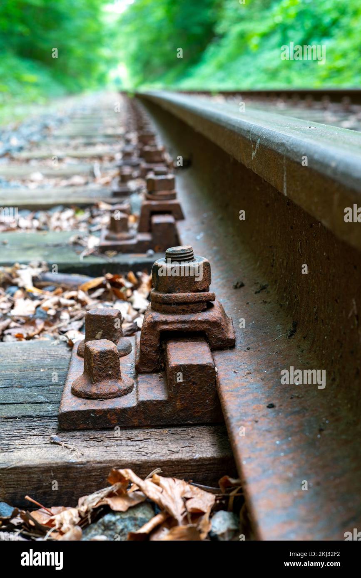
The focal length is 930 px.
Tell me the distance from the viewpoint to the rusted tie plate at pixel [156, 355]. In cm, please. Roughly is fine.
Roughly 68 cm.
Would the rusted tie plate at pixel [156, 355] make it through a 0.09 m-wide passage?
No.
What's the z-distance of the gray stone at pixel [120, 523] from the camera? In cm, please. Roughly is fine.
Roughly 59 cm.
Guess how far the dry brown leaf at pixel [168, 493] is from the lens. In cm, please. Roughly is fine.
Roughly 59 cm.
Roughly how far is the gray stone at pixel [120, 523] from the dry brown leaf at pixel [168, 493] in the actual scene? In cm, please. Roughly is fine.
Roughly 4 cm.
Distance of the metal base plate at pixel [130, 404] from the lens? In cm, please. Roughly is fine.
Roughly 64 cm.
